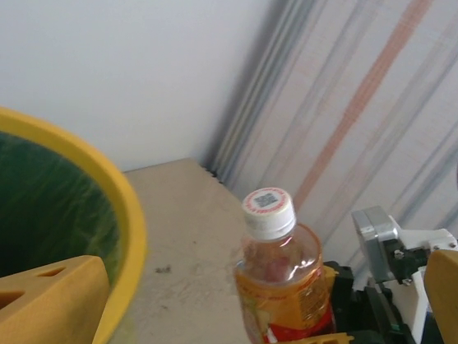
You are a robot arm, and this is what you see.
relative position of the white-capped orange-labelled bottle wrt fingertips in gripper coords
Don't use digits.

zero inches right / three inches down / three inches forward

